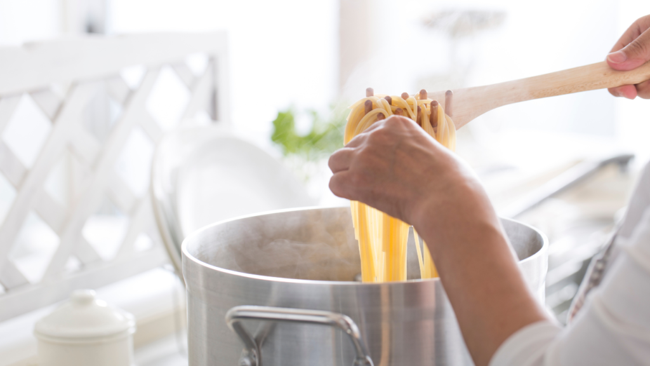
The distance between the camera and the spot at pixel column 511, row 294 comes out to 0.46 meters.
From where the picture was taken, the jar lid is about 0.68 meters away.
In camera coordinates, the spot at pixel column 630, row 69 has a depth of 0.65 meters.
